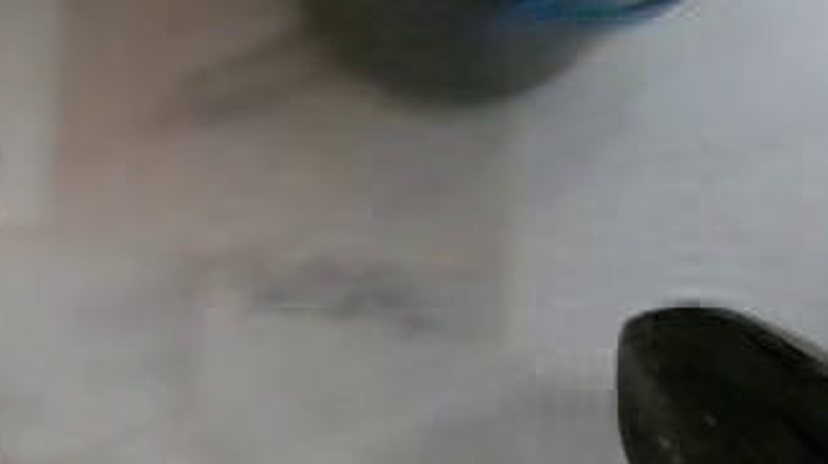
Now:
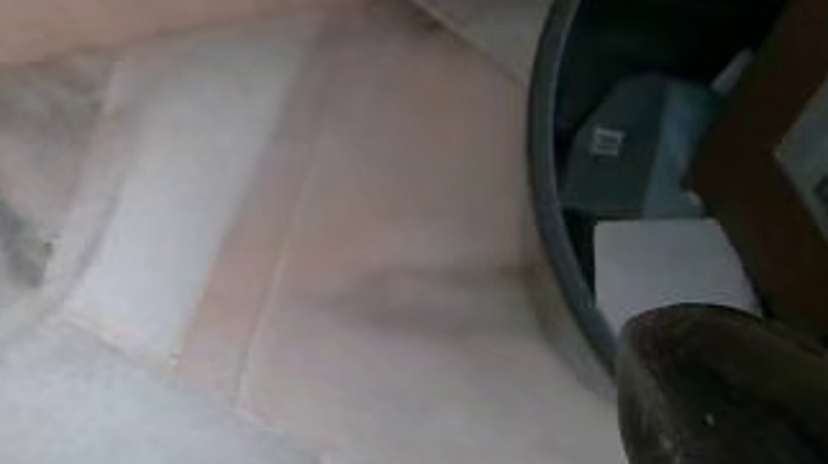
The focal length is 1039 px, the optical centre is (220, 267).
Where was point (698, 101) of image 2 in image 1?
out of view
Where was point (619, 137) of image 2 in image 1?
out of view
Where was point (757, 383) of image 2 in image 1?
on the gripper
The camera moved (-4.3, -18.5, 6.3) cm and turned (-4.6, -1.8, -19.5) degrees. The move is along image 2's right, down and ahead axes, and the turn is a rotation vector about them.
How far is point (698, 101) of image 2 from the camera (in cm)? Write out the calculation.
Same point in image 1: out of view, so can't triangulate
Estimated depth ≈ 59.3 cm
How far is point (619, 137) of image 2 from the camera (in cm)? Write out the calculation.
Same point in image 1: out of view, so can't triangulate
Estimated depth ≈ 61.0 cm
